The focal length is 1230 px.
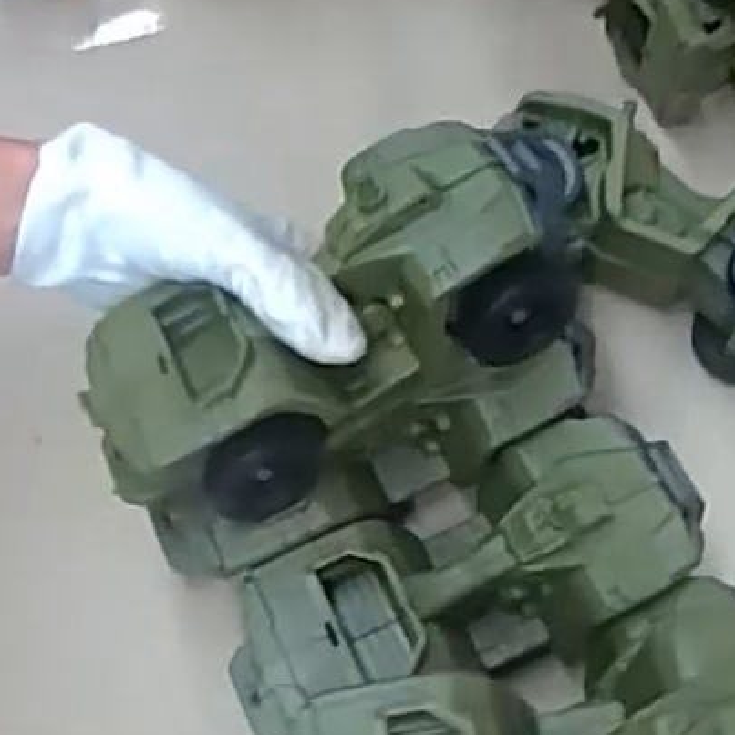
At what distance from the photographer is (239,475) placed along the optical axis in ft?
1.490

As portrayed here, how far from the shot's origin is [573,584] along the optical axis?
1.552 feet

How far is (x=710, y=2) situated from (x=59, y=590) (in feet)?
1.344

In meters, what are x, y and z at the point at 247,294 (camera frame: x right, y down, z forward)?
(-0.043, -0.026, 0.436)

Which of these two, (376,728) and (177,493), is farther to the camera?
(177,493)

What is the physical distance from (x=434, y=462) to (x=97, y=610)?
0.613 feet

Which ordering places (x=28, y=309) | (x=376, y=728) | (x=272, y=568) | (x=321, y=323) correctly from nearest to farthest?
(x=376, y=728) → (x=321, y=323) → (x=272, y=568) → (x=28, y=309)

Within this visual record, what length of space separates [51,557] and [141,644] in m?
0.061

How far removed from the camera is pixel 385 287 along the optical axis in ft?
1.480

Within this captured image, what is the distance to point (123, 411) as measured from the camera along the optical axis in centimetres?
44.3

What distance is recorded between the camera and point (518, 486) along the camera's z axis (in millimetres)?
488

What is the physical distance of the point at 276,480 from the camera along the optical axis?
0.469 metres

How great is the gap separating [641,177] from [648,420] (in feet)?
0.357

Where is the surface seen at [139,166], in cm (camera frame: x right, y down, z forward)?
(-8.6, -7.5, 46.1)

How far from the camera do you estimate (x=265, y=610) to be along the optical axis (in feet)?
1.562

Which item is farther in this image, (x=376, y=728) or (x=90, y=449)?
(x=90, y=449)

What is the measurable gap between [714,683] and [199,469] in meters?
0.196

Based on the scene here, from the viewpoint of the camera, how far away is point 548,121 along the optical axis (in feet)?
1.763

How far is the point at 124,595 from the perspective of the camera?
59.0 cm

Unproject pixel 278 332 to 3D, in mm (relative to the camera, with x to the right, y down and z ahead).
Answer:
(-31, -12, 431)

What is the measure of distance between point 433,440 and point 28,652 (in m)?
0.226

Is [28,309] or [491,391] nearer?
[491,391]

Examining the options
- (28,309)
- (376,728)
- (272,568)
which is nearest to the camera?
(376,728)
